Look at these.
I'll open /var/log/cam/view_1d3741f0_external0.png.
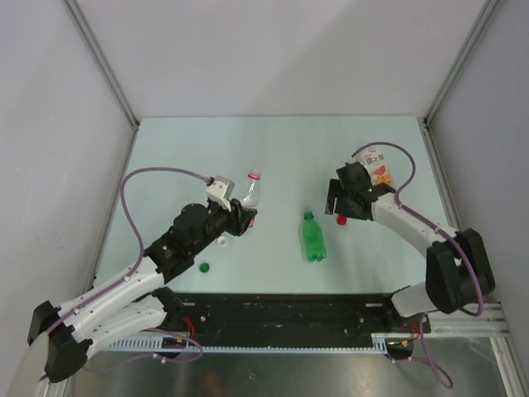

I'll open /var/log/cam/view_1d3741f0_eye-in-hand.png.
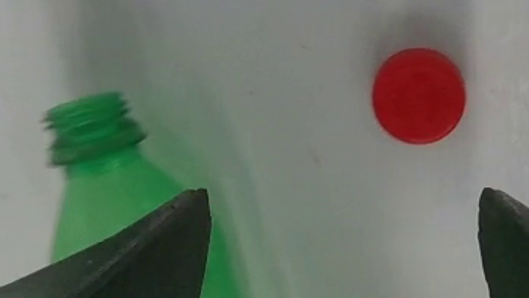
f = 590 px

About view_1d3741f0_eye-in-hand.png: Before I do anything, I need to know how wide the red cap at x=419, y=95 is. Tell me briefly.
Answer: Around 0.032 m across.
